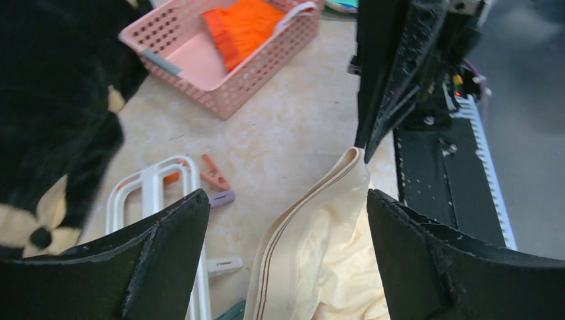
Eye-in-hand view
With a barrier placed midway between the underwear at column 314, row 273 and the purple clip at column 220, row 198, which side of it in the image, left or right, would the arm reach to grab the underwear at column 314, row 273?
right
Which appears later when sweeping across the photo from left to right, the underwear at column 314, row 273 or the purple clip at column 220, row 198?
the underwear
